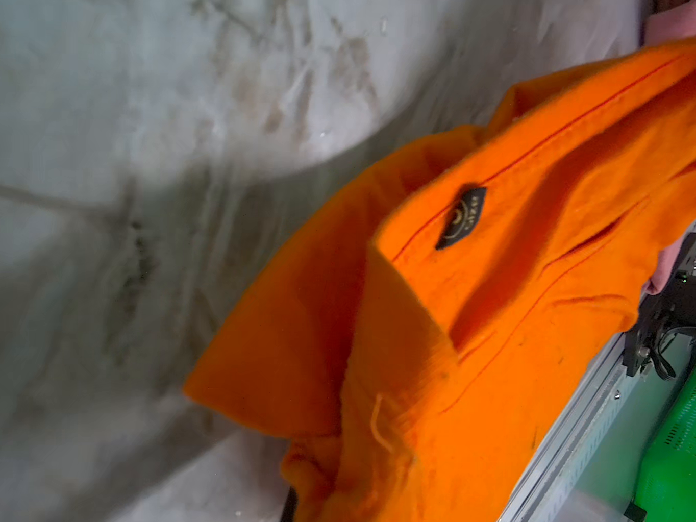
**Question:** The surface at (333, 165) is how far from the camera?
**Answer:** 10.6cm

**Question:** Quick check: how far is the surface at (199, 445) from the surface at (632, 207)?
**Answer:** 21.5cm

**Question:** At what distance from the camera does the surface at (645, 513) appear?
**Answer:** 61.4cm

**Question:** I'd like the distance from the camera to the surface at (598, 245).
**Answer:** 17.7cm

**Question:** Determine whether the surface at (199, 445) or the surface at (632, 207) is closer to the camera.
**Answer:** the surface at (199, 445)

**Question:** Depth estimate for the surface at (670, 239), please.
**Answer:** 21.6cm

